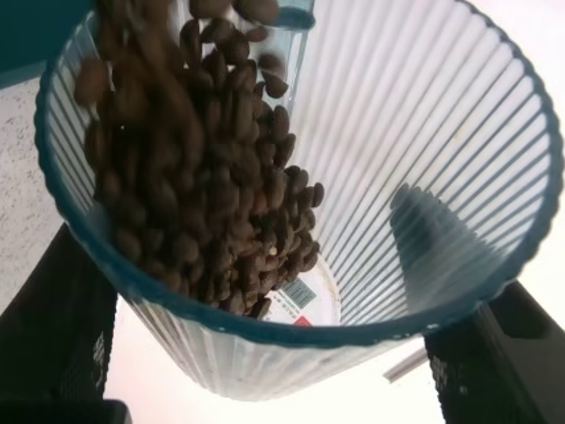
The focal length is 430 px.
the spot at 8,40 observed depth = 12 cm
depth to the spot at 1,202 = 28 cm
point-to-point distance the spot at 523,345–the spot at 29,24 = 15 cm
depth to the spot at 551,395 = 8 cm
